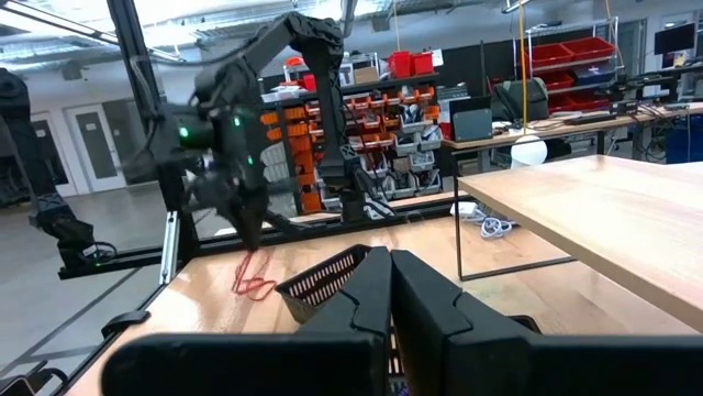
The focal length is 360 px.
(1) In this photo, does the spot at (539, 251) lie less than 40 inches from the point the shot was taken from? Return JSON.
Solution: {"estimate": true}
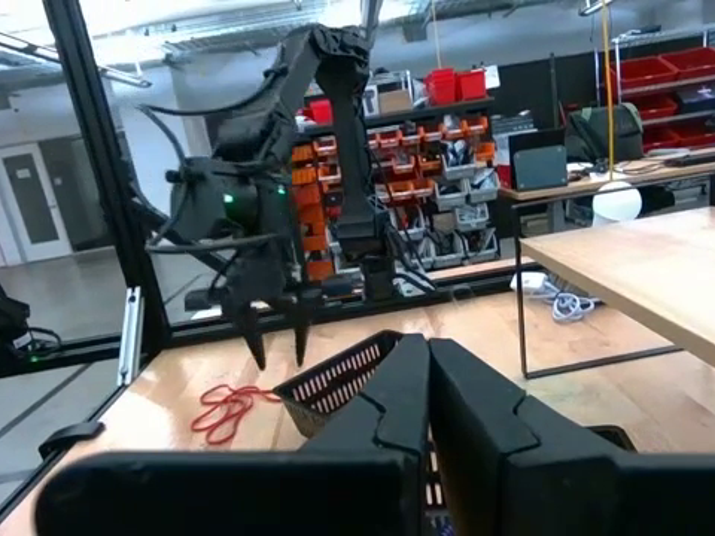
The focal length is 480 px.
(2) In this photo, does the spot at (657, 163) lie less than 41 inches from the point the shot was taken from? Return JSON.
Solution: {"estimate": false}
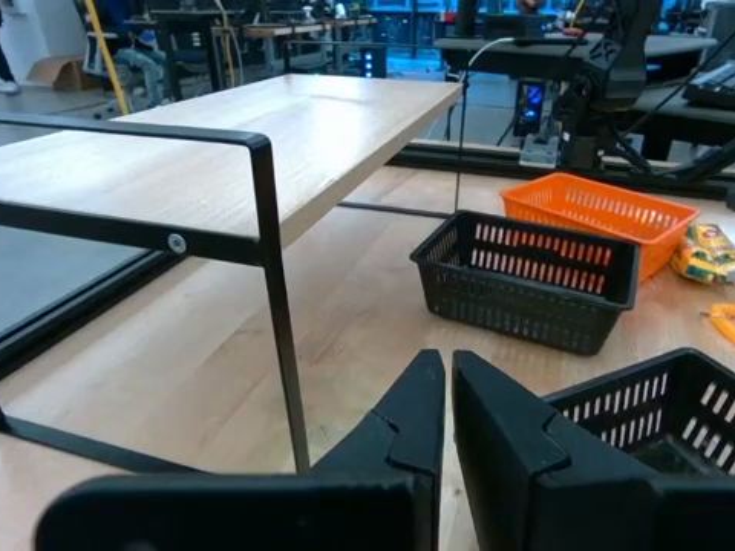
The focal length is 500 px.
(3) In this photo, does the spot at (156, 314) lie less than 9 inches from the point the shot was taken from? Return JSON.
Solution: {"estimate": false}
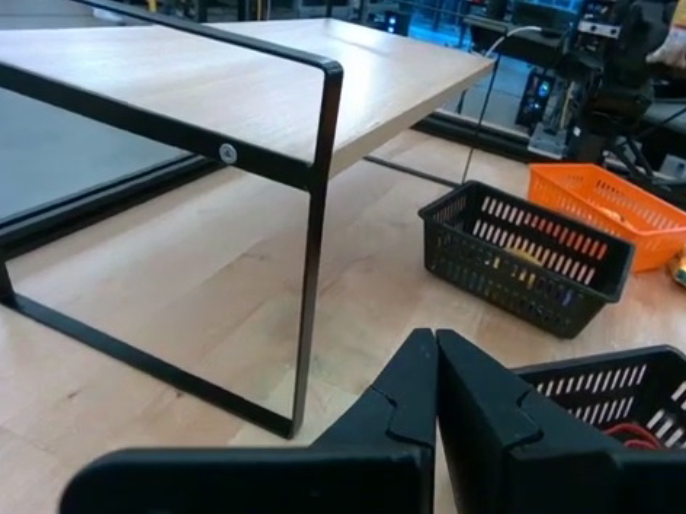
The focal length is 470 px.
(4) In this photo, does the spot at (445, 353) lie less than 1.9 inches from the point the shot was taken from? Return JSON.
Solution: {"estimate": false}
